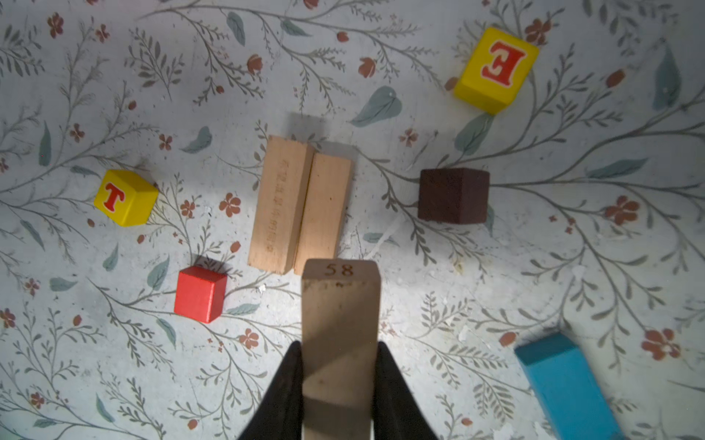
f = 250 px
Is the spot at x=320, y=417 in excess of 3.9 cm from the lens? Write 1 for yes and 0 for no.
1
At what distance from the camera does the spot at x=219, y=249 appear?
18.7 cm
Where along the depth axis is the spot at x=127, y=400, counting from the camera?
21.5 cm
Depth reading at the spot at x=61, y=126?
20.3 cm
Which has the larger distance to the camera, the spot at x=173, y=265 or the spot at x=331, y=230?
The spot at x=173, y=265
I'd like the distance from the camera to the spot at x=212, y=206.
18.5 cm
